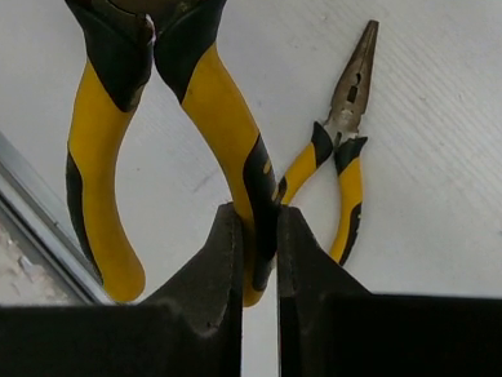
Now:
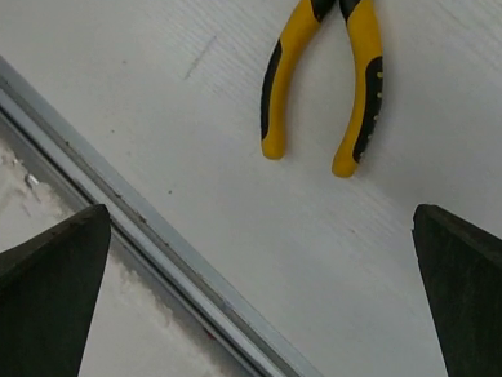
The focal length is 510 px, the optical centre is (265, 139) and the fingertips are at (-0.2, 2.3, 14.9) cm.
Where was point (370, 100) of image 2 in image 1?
[350, 234]
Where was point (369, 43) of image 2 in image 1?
[355, 193]
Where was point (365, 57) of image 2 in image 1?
[351, 203]
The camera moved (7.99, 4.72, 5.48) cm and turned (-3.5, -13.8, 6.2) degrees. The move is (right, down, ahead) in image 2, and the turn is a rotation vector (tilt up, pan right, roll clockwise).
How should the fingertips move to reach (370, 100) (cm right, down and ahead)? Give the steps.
In image 1: (350, 234)
Lens distortion: small
Corrected for the turn = (350, 234) rotated by (3.5, 13.8, -6.2) degrees = (492, 191)
Shift in x = 492 - 370 = 122 px
Pixels from centre = 492 - 265 = 227 px
Depth = (focal length × move right - pixels from centre × move ahead) / shift = (510 × 7.99 - 227 × 5.48) / 122 = (4074.9 - 1243.96) / 122 = 2830.94 / 122 = 23.2 cm
Right of the camera = (x - centre x) × depth / focal length = (370 - 265) × 23.2 / 510 = 4.8 cm
Down from the camera = (y - centre y) × depth / focal length = (100 - 139) × 23.2 / 510 = -1.8 cm
Offset = (right, down, depth) - fingertips = (4.8, -1.8, 23.2) - (-0.2, 2.3, 14.9) = (5.0, -4.1, 8.3) cm
Is that point where the fingertips would close? no
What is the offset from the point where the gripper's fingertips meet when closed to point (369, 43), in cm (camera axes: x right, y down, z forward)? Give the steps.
In image 1: (355, 193)
Lens distortion: small
Corrected for the turn = (355, 193) rotated by (3.5, 13.8, -6.2) degrees = (493, 147)
Shift in x = 493 - 369 = 124 px
Pixels from centre = 493 - 265 = 228 px
Depth = (focal length × move right - pixels from centre × move ahead) / shift = (510 × 7.99 - 228 × 5.48) / 124 = (4074.9 - 1249.44) / 124 = 2825.46 / 124 = 22.8 cm
Right of the camera = (x - centre x) × depth / focal length = (369 - 265) × 22.8 / 510 = 4.6 cm
Down from the camera = (y - centre y) × depth / focal length = (43 - 139) × 22.8 / 510 = -4.3 cm
Offset = (right, down, depth) - fingertips = (4.6, -4.3, 22.8) - (-0.2, 2.3, 14.9) = (4.8, -6.6, 7.9) cm
Is that point where the fingertips would close? no
